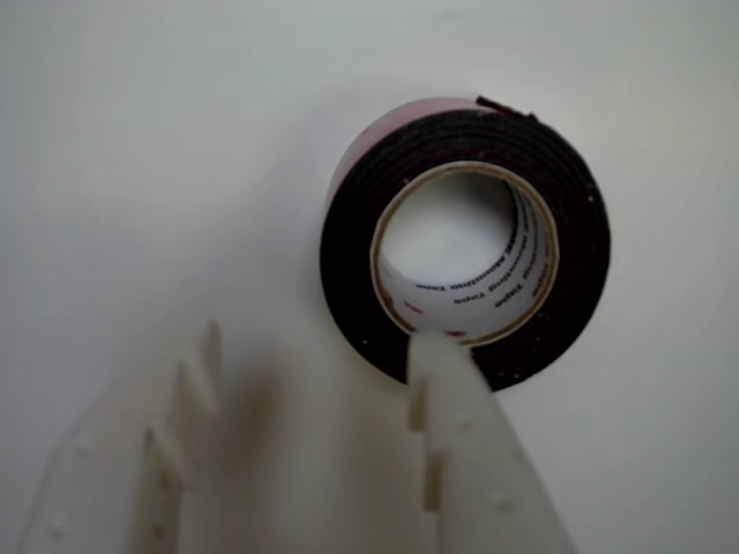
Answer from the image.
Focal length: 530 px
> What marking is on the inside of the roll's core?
Repeated printed lettering
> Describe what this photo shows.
A roll of dark tape with a pinkish outer side sits on a plain, pale surface. Two pale gripper fingers with notched inner edges reach in from the bottom, and the right one overlaps the roll in the view.
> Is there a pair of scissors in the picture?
No, there are no scissors in the picture.
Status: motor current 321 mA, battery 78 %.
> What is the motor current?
The motor current is 321 mA.
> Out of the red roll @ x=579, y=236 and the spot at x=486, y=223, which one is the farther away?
The spot at x=486, y=223
